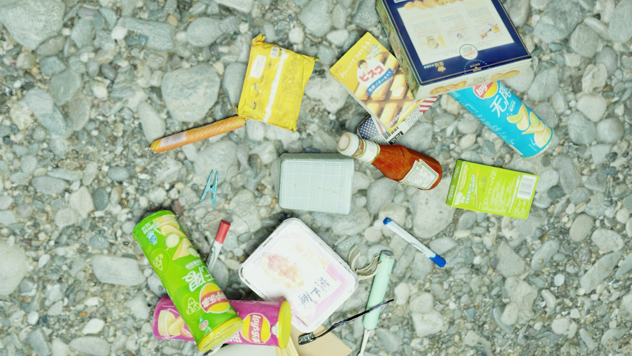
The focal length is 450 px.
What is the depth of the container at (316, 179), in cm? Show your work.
Edge pixels: (278, 182), (352, 182)
Physical span parallel to the image plane ≈ 11.9 cm
Apparent span = 352 - 278 = 74 px
Distance from the camera = focal length × physical span / apparent span = 450 × 11.9 / 74 = 72.4 cm
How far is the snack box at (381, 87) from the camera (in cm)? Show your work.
Edge pixels: (348, 49), (409, 113)
Physical span parallel to the image plane ≈ 14.0 cm
Apparent span = √((409 - 348)² + (113 - 49)²) = 88 px
Distance from the camera = focal length × physical span / apparent span = 450 × 14.0 / 88 = 71.6 cm
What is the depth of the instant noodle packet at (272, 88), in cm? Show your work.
Edge pixels: (265, 36), (240, 117)
Physical span parallel to the image plane ≈ 13.2 cm
Apparent span = √((265 - 240)² + (117 - 36)²) = 85 px
Distance from the camera = focal length × physical span / apparent span = 450 × 13.2 / 85 = 69.9 cm
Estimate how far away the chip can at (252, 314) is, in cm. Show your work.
Edge pixels: (152, 320), (291, 325)
Physical span parallel to the image plane ≈ 22.1 cm
Apparent span = √((291 - 152)² + (325 - 320)²) = 139 px
Distance from the camera = focal length × physical span / apparent span = 450 × 22.1 / 139 = 71.5 cm
